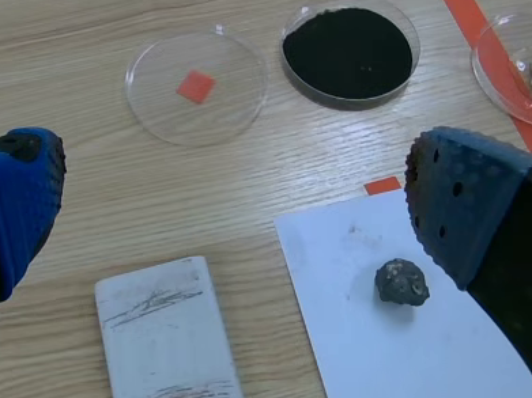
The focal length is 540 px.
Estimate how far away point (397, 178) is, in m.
0.312
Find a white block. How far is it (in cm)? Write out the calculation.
Pixel: (169, 375)
Edge pixels: (110, 387), (231, 357)
Apparent size = √((231 − 110)² + (387 − 357)²) = 125 px
True size ≈ 6.1 cm
Distance from the camera = focal length × true size ÷ apparent size = 540 × 6.1 ÷ 125 = 26.4 cm
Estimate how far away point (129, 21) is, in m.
0.381
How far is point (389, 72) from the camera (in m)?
0.341
